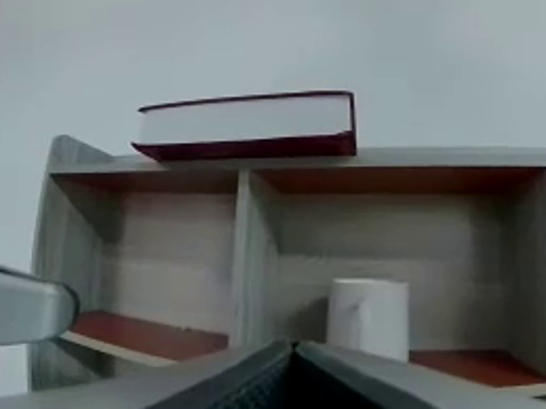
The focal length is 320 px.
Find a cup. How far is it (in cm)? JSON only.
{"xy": [367, 319], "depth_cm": 27.7}
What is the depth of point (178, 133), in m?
0.29
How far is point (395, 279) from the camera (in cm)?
39.3
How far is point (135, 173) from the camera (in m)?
0.36
